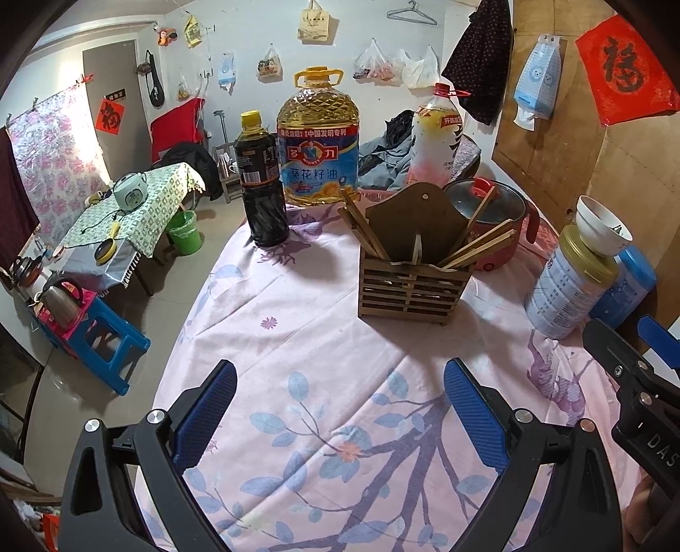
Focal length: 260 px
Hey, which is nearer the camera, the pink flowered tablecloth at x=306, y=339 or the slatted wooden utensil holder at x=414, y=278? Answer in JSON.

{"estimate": "slatted wooden utensil holder"}

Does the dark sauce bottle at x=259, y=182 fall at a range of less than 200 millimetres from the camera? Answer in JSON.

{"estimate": false}

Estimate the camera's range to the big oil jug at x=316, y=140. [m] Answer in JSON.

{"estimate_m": 0.427}

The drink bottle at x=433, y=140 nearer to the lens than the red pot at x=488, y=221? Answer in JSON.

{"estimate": false}

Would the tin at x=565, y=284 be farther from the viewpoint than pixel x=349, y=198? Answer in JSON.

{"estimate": true}

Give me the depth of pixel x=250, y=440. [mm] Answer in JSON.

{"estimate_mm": 271}

